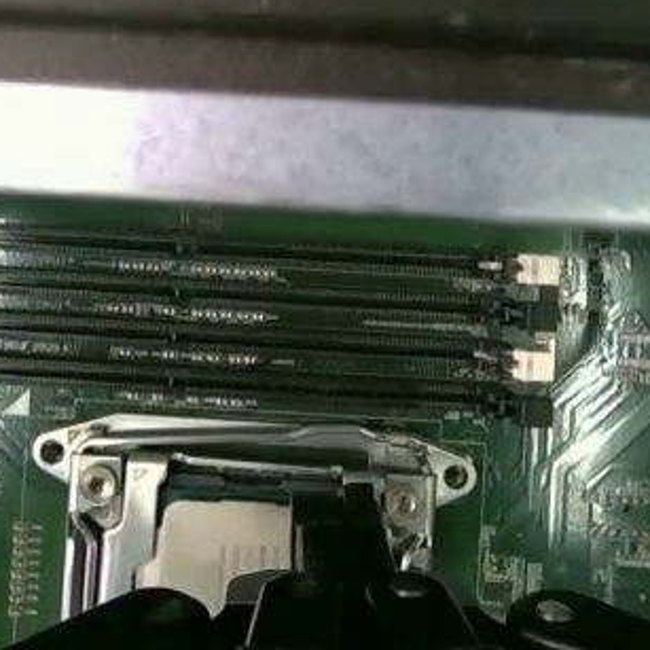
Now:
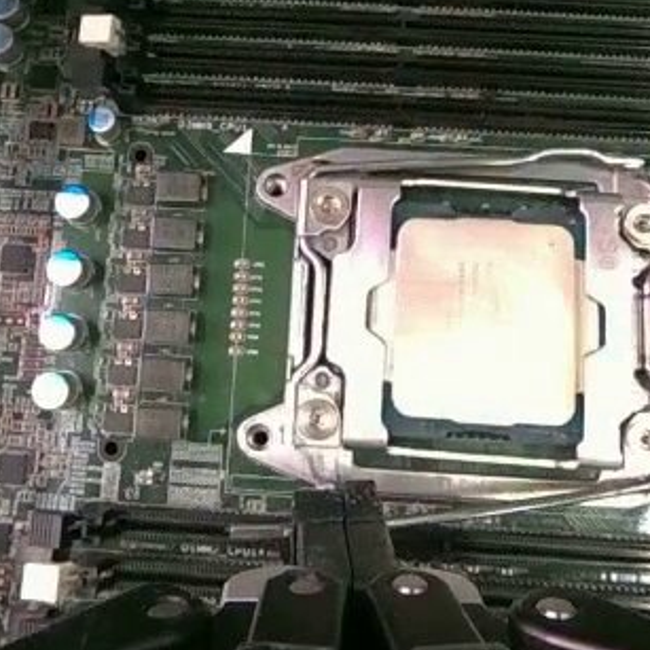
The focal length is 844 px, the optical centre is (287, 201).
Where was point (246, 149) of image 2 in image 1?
[25, 411]
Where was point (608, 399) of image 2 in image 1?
out of view
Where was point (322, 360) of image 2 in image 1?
hidden
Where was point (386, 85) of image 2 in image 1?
[162, 351]
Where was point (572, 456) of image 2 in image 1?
out of view
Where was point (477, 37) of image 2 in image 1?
[254, 302]
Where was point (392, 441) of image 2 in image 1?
out of view
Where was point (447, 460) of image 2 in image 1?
out of view
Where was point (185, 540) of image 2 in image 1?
out of view
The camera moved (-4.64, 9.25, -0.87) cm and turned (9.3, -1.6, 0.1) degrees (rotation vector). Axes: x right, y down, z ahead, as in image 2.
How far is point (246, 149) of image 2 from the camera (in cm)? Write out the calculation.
Match in image 1: (25, 411)
Lens distortion: small
Without the rotation = (25, 411) rotated by (-9.3, 1.6, -0.1) degrees = (37, 562)
Parallax in y = 562 - 149 = 413 px
Pixels from centre = 562 - 201 = 361 px
Depth = (focal length × move down - pixels from centre × move ahead) / parallax = (844 × 9.25 - 361 × (-0.87)) / 413 = (7807 - (-314.07)) / 413 = 8121.07 / 413 = 19.7 cm
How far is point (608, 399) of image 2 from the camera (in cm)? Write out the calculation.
Match in image 1: out of view, so can't triangulate
Depth by eye ≈ 17.6 cm
